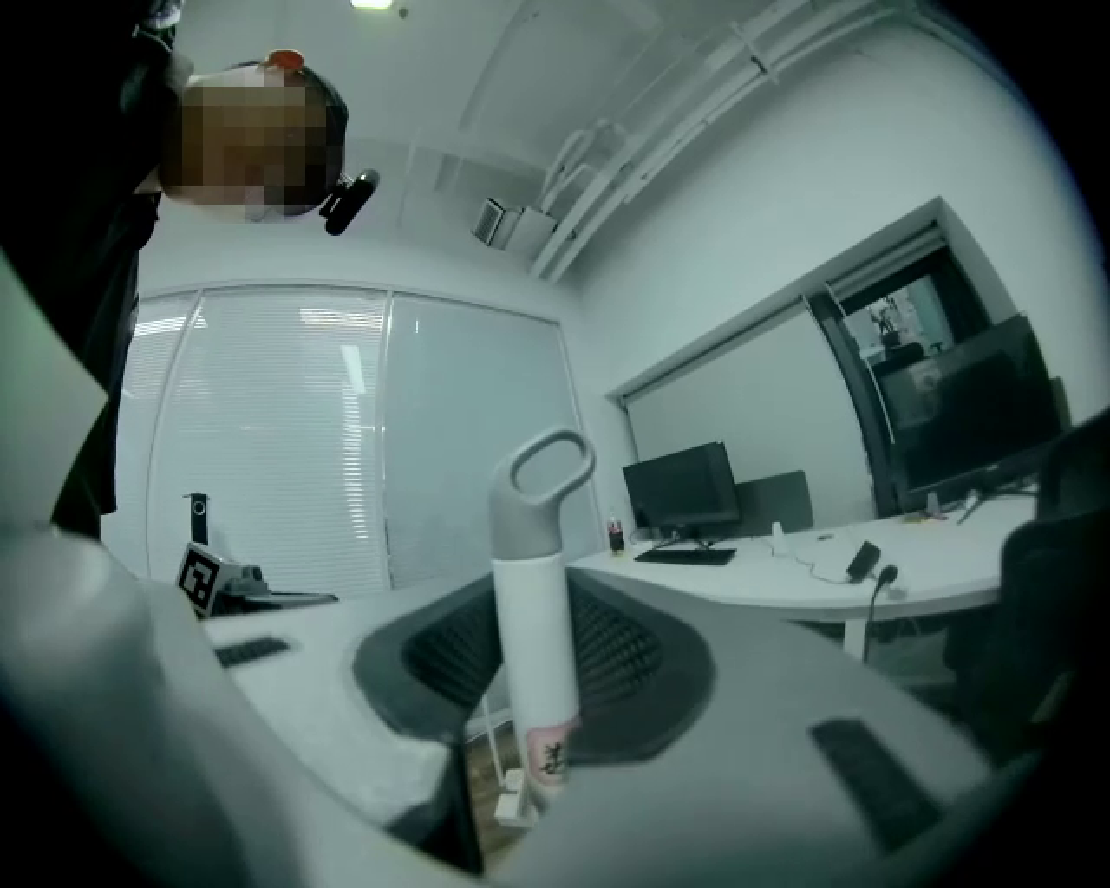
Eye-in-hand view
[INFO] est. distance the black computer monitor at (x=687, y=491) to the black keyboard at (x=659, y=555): 0.327 m.
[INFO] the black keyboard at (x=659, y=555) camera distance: 1.054 m.
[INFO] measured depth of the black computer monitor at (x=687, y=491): 1.142 m.
